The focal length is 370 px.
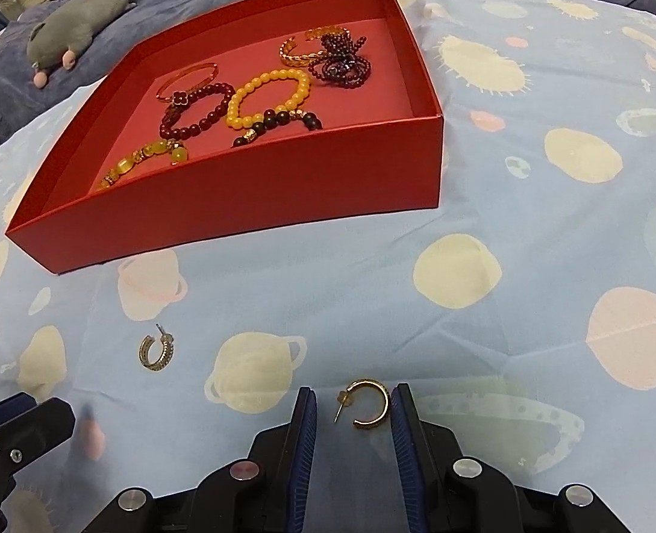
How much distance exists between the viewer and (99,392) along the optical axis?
15.0 centimetres

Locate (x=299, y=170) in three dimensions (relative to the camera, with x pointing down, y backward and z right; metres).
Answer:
(-0.037, -0.140, -0.011)

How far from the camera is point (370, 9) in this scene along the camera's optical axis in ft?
0.900

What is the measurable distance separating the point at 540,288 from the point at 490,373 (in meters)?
0.041

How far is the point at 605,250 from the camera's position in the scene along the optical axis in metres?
0.129

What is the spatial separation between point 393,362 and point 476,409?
3.4 cm

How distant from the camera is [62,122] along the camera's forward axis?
361 millimetres

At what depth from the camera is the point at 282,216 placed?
6.44 inches

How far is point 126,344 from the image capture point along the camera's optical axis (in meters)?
0.160

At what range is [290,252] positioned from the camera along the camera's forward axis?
0.163 metres

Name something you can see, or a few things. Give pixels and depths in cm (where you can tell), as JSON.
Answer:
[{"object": "plain gold hoop", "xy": [365, 403]}, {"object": "counter", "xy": [561, 288], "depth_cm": 12.6}]

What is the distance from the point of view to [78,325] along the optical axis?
175mm

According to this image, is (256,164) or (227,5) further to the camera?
(227,5)

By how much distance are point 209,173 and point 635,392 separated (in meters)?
0.184

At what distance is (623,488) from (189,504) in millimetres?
137

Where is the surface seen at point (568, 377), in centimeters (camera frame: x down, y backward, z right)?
(3.8, -10.9, 8.5)

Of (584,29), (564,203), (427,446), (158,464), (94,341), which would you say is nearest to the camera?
(427,446)

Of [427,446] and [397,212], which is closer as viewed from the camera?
[427,446]
